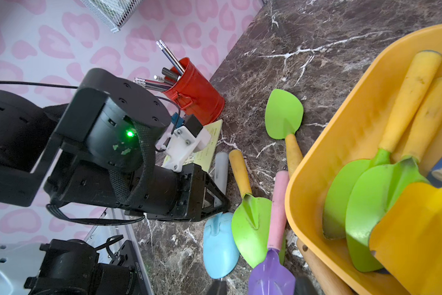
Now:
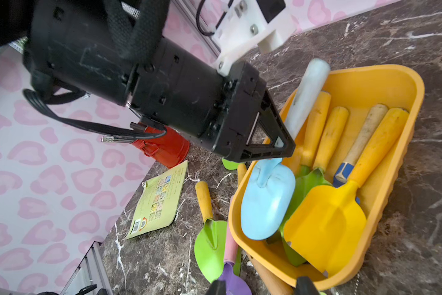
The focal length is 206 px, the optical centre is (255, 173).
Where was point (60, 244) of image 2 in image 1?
hidden
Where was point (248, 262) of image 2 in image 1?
[295, 252]
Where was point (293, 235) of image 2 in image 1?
[378, 243]
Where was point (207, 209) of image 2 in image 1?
[245, 183]
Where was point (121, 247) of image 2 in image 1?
hidden
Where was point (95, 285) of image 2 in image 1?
[121, 236]
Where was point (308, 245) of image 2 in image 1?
[397, 258]
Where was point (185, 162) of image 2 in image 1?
[219, 122]
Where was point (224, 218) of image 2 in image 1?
[266, 195]
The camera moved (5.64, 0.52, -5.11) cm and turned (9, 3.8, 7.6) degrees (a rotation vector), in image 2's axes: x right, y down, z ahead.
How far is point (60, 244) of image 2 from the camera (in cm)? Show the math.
Same point in image 1: hidden, so can't triangulate
Depth by eye: about 58.0 cm
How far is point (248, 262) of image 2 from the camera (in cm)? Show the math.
Same point in image 1: (295, 252)
Lens distortion: small, but non-square pixels can throw off triangulation
Depth by eye: about 29.6 cm
